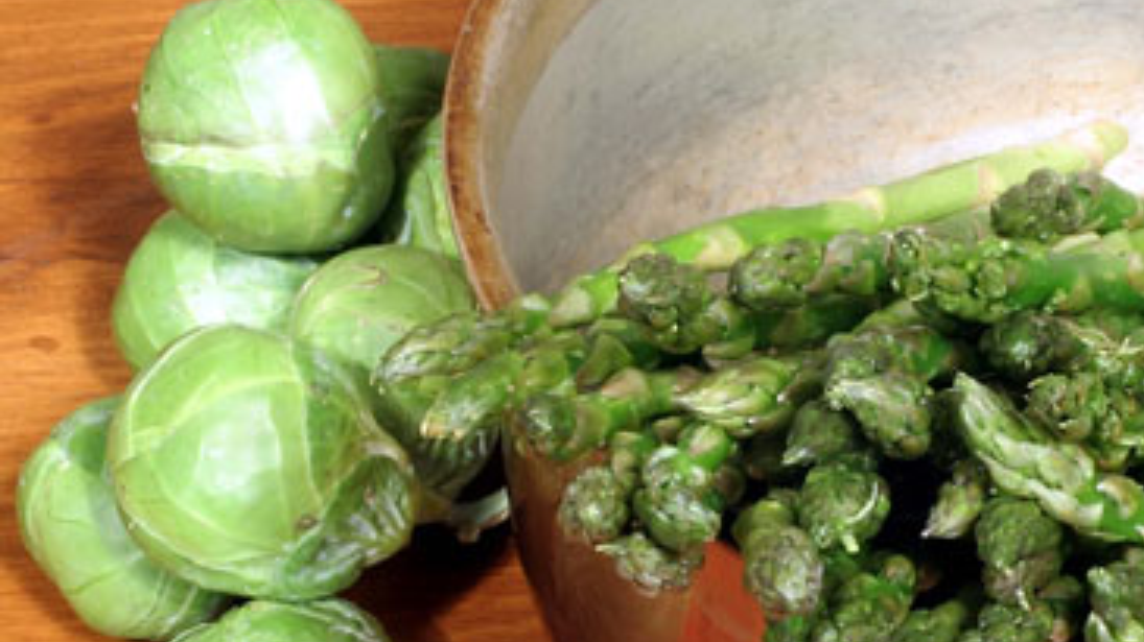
**Is the asparagus spear at (844, 217) less than 20 cm away from where the picture was taken? (Y/N)**
N

**How far from the bundle of asparagus at (1035, 421) is the asparagus spear at (844, 217)? [cm] Leave out the unit.**
10.6

**Tell me how far it is between the spot at (271, 559) and the spot at (1, 1). [cm] Leave out the unit.**
22.2

**Can you estimate how far the spot at (333, 98) is from the spot at (48, 627)? [cm] Leave out the unit.**
9.5

**whats closer to the camera the spot at (333, 98) or the bundle of asparagus**
bundle of asparagus

**Depth estimate for the spot at (271, 559), please. [cm] Leave out the unit.**
49.7

**Is the camera closer to the spot at (1, 1) than to the spot at (48, 627)? (Y/N)**
N

